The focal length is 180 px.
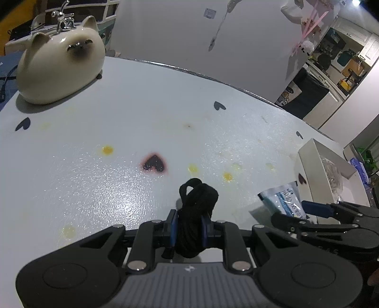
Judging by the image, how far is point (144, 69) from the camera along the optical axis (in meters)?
0.323

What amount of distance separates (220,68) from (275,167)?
86.4cm

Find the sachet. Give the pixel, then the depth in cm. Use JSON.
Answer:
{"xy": [283, 201], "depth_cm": 21.3}

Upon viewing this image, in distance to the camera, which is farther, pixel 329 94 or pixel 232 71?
pixel 329 94

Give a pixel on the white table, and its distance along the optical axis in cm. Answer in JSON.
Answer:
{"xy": [142, 107], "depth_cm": 25.9}

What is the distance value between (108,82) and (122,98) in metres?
0.058

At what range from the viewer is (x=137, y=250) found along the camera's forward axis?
0.233 feet

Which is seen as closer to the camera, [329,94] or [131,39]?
[131,39]

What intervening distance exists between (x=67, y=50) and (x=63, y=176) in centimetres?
18.2

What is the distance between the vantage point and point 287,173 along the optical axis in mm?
298

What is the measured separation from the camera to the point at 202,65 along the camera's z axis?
0.887m

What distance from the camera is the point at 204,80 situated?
0.370m

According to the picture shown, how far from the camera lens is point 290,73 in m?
0.870

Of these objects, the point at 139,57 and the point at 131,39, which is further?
the point at 139,57

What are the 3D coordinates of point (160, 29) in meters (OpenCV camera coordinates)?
(-0.153, -0.762, 0.692)

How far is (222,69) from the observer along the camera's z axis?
91.0 centimetres

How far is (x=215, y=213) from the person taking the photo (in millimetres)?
206

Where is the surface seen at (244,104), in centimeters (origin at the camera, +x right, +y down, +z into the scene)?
(12.8, -16.0, 37.4)

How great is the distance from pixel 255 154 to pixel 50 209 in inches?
12.11
